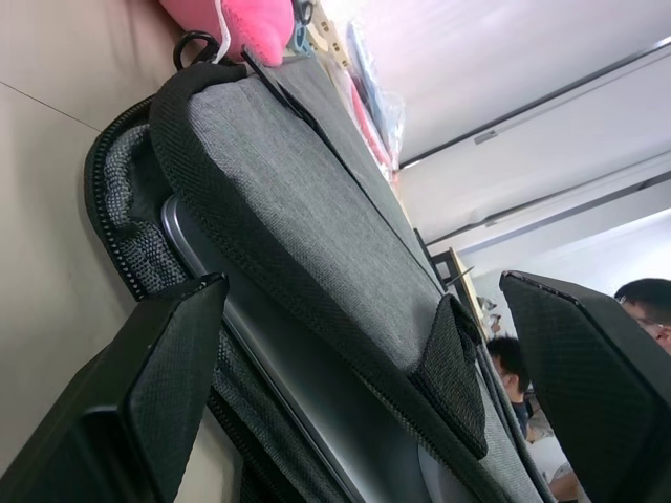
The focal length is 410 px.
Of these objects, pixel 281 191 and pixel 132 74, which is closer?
pixel 281 191

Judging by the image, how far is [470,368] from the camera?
5.91 inches

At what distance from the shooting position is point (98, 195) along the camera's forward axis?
99mm

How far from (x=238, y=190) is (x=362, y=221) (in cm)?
6.9

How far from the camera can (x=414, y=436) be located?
0.374 feet

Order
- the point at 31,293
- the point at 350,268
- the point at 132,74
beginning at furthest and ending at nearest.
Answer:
the point at 132,74
the point at 350,268
the point at 31,293

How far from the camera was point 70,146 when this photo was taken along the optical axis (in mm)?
117

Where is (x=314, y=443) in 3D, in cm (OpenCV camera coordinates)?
(-0.6, 5.7, 11.9)

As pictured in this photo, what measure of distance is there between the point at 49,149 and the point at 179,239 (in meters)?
0.044

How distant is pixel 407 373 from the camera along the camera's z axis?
0.115 m

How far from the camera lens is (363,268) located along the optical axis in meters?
0.128

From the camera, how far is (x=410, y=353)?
11.9 cm

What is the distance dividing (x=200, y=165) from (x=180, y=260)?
0.086 ft

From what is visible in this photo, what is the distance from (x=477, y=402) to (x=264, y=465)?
7.2 centimetres

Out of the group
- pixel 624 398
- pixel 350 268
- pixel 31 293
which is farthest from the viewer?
pixel 350 268

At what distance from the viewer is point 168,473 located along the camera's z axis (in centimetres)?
6.6

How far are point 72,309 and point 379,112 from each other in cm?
67.9

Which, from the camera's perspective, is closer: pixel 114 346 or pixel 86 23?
pixel 114 346

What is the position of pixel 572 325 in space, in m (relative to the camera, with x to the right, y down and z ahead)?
(0.043, 0.013, 0.072)

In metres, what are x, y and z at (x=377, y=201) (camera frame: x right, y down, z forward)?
(0.022, -0.024, 0.204)

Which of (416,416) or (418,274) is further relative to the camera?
(418,274)

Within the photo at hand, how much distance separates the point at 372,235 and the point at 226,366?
0.076m

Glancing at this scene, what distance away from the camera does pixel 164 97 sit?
109mm
